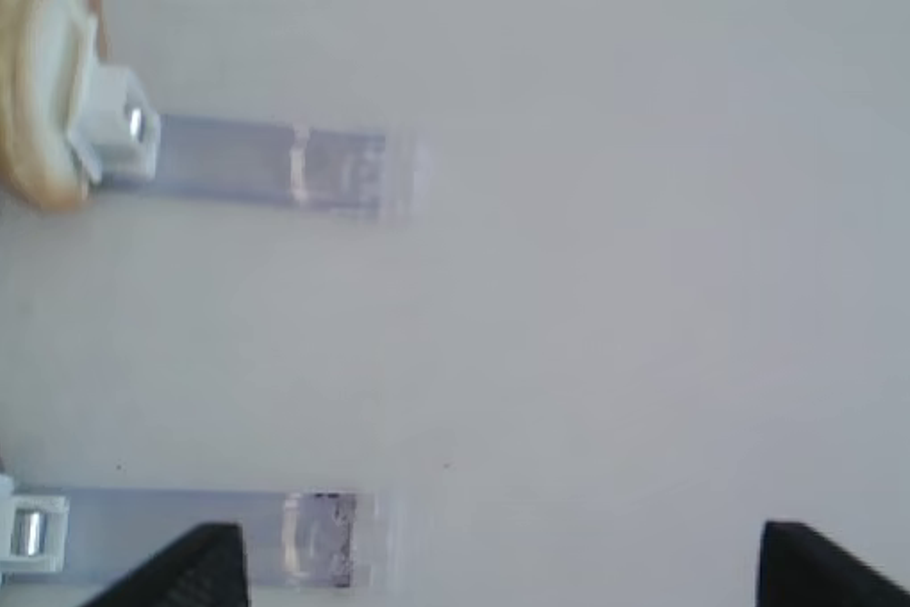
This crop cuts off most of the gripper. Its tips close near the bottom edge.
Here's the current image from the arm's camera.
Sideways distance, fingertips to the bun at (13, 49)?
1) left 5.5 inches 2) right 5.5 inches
1) left 5.5 inches

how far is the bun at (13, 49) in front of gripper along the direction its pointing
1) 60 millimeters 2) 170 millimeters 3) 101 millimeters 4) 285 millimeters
2) 170 millimeters

